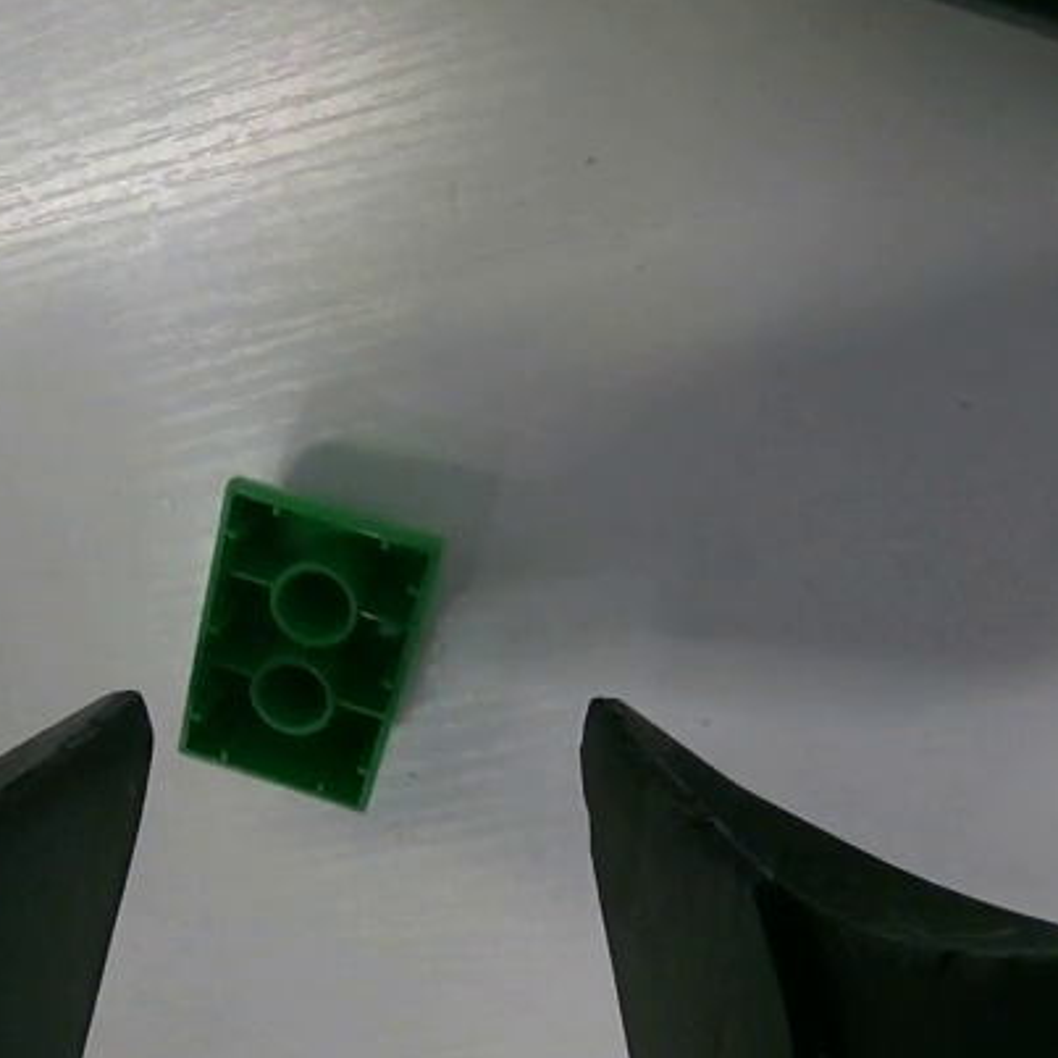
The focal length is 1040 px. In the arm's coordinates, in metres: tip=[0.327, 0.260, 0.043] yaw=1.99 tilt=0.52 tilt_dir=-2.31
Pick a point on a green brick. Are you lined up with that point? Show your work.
Green brick: at (311, 641)
Spot straight below the gripper: (371, 706)
Error right in the image ≈ -0.009 m
Error up in the image ≈ 0.010 m
Image right, in the arm's axes = (cos(yaw), sin(yaw)) = (cos(1.99), sin(1.99)) = (-0.407, 0.913)
Image up, in the arm's axes = (-sin(yaw), cos(yaw)) = (-0.913, -0.407)
Move = error right × image right + error up × image up = -0.009 × (-0.407, 0.913) + 0.010 × (-0.913, -0.407) = (-0.005, -0.012) m
New position = tip + move = (0.327, 0.260) + (-0.005, -0.012) = (0.322, 0.248) m
Distance to move = √((-0.005)² + (-0.012)²) = 0.013 m
Lined up (within 0.02 m)? 0.013 < 0.02, so yes
